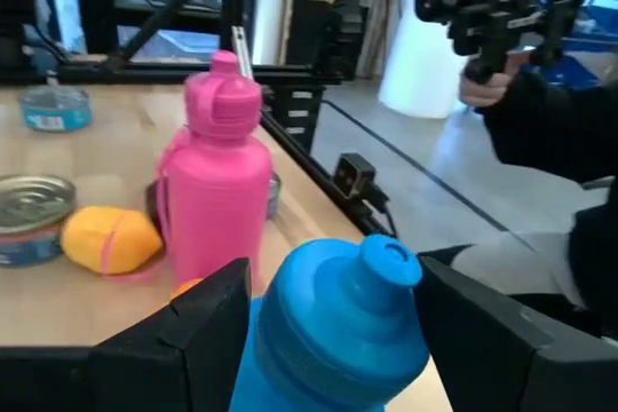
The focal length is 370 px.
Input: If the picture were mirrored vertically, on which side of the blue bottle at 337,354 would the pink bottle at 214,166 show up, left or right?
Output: Left
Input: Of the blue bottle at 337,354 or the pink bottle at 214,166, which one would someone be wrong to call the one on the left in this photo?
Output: The blue bottle
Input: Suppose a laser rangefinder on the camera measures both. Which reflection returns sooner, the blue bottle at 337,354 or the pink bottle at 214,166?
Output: The blue bottle
